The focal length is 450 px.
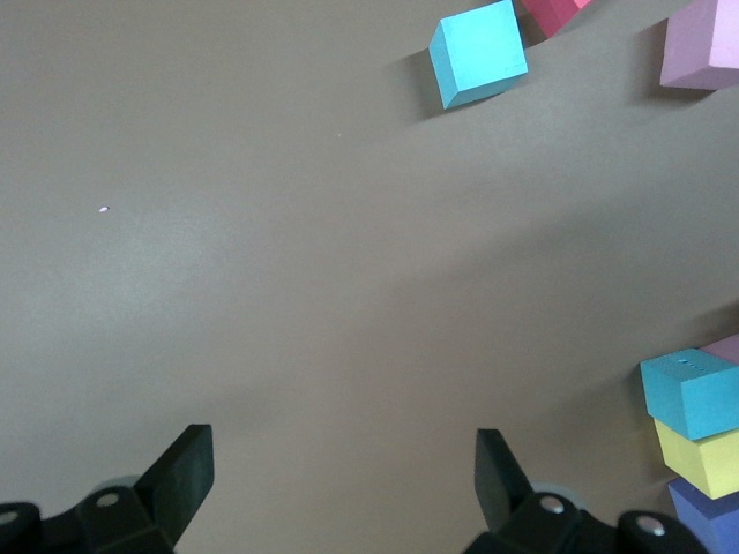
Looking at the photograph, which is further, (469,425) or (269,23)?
(469,425)

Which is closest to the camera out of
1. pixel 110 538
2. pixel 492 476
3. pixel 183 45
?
pixel 110 538

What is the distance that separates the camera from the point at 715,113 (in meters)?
0.44

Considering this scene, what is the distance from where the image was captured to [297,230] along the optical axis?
1.429ft

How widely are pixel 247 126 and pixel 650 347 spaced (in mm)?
468

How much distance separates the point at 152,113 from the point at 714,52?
49.5 centimetres

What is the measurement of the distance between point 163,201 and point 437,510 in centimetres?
42.7

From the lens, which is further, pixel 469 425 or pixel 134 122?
pixel 469 425

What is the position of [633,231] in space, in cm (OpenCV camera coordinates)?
(26.5, -5.1, 45.2)

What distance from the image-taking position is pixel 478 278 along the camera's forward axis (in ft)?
1.48

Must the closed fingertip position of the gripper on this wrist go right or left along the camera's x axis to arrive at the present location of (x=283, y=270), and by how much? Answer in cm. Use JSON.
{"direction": "left", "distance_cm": 7.8}

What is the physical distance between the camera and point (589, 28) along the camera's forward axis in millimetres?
423

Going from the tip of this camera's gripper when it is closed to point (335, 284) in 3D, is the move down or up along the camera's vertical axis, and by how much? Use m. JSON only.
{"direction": "up", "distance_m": 0.060}

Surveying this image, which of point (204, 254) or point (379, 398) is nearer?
point (204, 254)

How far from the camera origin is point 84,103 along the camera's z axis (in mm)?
411

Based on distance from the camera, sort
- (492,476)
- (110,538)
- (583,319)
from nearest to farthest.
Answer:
(110,538), (492,476), (583,319)

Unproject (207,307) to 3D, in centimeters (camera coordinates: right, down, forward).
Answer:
(-16.4, 2.5, 44.2)

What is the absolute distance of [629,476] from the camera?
48.9cm

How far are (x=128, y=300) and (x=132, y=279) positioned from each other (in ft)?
0.07

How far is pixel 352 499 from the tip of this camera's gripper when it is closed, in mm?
357

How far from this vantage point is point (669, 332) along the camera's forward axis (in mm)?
469

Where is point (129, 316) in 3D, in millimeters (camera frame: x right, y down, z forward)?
(-240, 34, 440)

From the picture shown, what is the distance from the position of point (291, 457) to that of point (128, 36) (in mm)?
436

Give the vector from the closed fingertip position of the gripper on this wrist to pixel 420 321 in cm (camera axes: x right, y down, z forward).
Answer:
(5.9, -2.2, 29.0)

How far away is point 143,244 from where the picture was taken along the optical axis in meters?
0.43

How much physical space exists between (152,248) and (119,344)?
10.3cm

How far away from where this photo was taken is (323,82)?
418 millimetres
